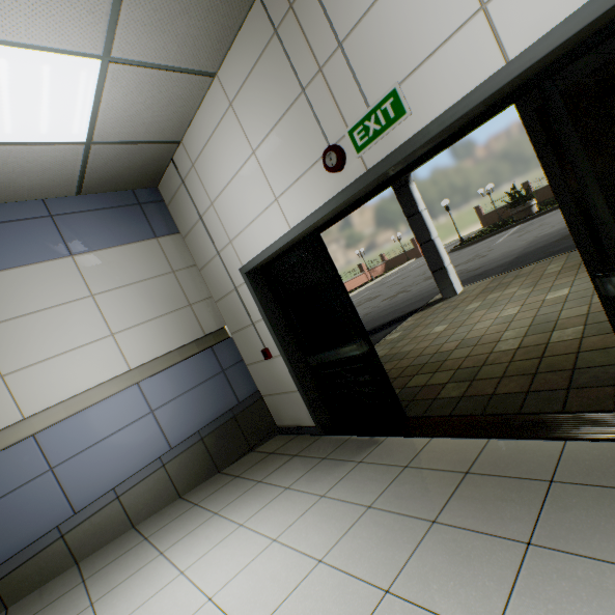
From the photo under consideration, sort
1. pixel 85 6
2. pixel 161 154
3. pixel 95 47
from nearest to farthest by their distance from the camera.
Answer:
pixel 85 6 < pixel 95 47 < pixel 161 154

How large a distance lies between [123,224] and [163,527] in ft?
11.4

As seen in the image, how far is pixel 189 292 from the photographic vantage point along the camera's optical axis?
4.55 m

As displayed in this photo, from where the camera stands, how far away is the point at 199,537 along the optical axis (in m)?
2.74

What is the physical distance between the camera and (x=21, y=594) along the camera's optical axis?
2.85 meters

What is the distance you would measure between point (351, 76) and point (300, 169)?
804 millimetres

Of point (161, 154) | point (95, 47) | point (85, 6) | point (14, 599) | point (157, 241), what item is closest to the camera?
point (85, 6)

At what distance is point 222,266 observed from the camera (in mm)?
4292

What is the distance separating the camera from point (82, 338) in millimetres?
3648

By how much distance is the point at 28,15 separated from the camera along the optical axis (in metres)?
2.04

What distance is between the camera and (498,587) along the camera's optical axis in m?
1.40

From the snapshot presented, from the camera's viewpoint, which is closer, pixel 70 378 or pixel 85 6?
pixel 85 6

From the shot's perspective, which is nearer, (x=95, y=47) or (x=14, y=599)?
(x=95, y=47)

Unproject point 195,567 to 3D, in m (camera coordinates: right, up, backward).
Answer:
(-0.80, -1.86, -2.35)

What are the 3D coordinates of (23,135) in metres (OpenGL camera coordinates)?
(-2.40, 1.45, -2.84)

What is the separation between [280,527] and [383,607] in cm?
112

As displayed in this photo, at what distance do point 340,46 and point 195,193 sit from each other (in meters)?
2.45

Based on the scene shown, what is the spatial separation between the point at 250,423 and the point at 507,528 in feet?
11.2

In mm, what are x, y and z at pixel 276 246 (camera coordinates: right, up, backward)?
(-321, 630, -3436)

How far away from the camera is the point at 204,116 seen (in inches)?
139

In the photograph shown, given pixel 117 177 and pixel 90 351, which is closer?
pixel 90 351

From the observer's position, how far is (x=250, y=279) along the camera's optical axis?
4004 mm

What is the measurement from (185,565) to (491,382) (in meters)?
3.14
